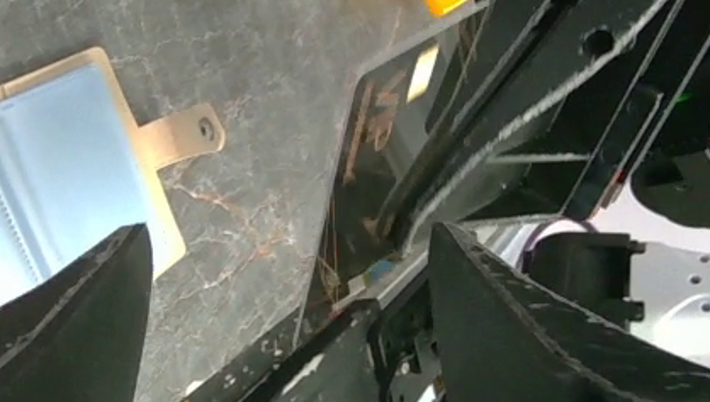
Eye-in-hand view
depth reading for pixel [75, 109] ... 11 inches
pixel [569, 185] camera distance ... 10 inches
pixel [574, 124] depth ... 10 inches
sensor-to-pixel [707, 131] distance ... 13 inches
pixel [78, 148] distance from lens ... 11 inches
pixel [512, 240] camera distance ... 23 inches
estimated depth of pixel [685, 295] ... 18 inches
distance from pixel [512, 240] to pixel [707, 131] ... 11 inches
